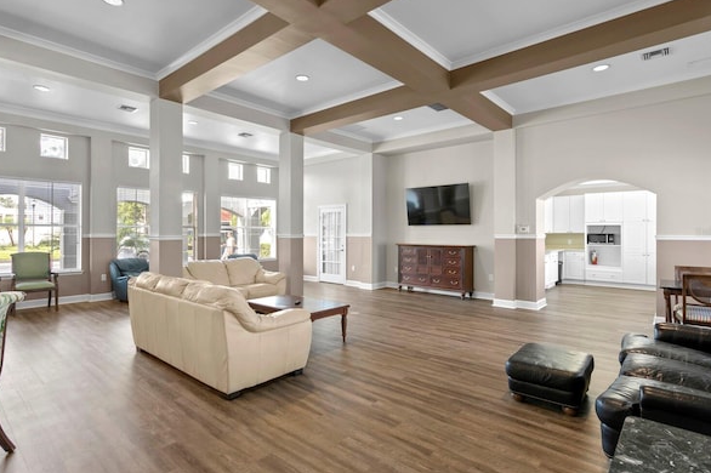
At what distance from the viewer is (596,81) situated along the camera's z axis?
17.2 feet

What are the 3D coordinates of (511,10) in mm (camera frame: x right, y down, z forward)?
(1446, -2102, 3588)

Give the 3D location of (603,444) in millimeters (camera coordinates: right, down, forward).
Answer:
(1418, 1188, 2245)

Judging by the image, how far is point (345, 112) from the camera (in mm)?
6002

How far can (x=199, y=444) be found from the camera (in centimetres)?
248

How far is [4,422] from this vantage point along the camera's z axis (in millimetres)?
2744

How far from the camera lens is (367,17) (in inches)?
137

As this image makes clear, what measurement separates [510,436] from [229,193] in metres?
8.46

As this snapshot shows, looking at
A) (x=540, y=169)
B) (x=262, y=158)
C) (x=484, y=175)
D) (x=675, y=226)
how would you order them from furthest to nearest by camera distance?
(x=262, y=158) → (x=484, y=175) → (x=540, y=169) → (x=675, y=226)

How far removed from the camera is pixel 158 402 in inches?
121

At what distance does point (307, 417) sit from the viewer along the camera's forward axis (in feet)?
9.31

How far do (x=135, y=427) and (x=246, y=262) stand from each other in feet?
13.9

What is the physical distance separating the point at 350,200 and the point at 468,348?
18.7ft

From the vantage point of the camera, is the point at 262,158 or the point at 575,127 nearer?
the point at 575,127

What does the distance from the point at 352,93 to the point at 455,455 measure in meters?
4.87

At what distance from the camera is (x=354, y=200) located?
943cm

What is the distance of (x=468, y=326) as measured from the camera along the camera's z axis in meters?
5.50

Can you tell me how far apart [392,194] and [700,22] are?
6.30 m

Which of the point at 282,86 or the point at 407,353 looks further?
the point at 282,86

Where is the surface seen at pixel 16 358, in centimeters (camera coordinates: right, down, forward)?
(-355, 127, 406)

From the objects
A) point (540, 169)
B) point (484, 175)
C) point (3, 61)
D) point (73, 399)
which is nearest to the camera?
point (73, 399)

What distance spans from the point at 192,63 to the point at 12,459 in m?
3.99

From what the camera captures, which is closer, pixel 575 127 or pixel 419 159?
pixel 575 127
